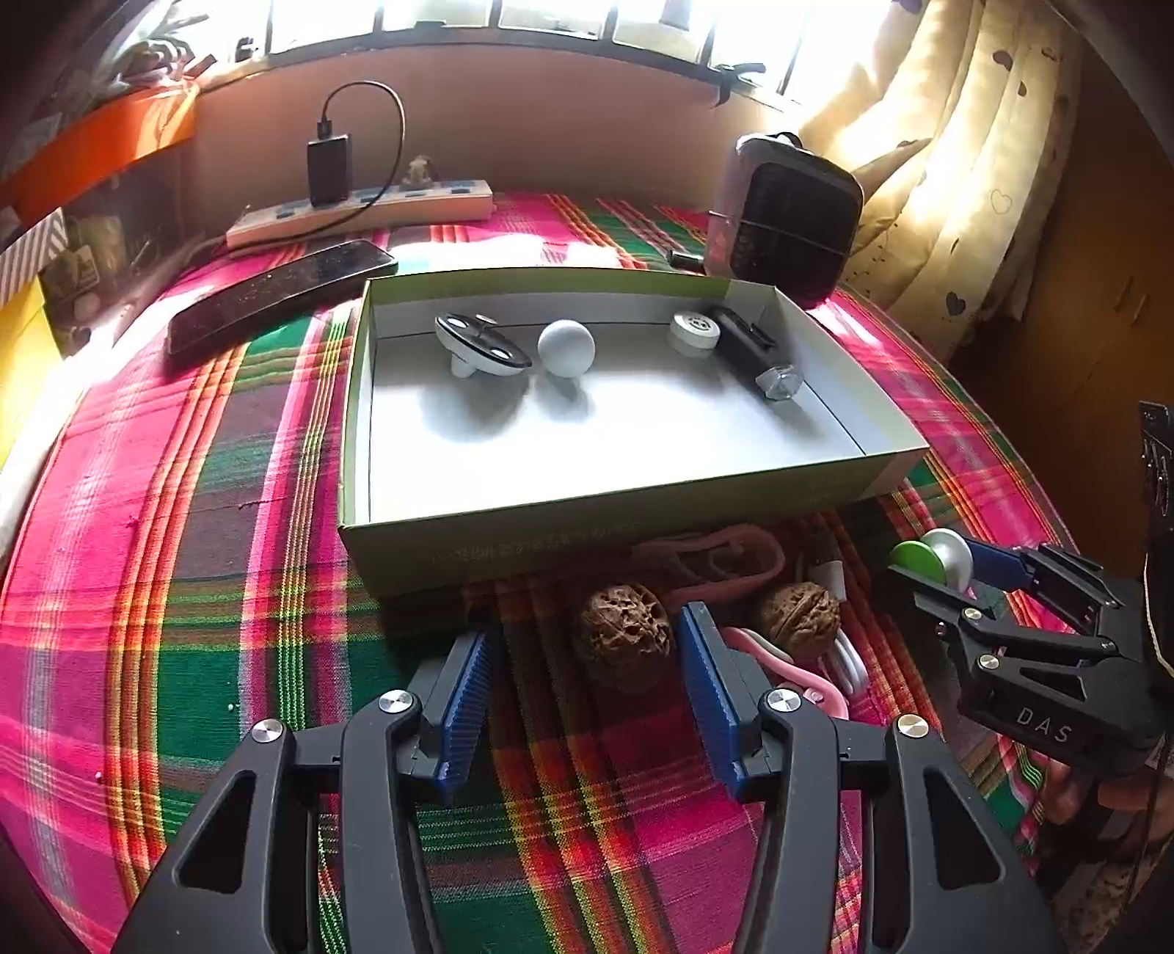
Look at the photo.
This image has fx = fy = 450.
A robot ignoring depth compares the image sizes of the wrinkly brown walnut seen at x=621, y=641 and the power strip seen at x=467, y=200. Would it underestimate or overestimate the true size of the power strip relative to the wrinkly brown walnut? underestimate
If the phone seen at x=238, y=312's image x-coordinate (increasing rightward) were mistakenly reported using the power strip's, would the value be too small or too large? too large
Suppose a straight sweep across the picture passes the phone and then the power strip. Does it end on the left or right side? right
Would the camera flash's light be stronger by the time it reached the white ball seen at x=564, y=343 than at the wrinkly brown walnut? no
